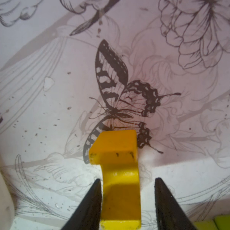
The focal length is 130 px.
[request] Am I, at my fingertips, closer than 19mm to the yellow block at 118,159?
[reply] no
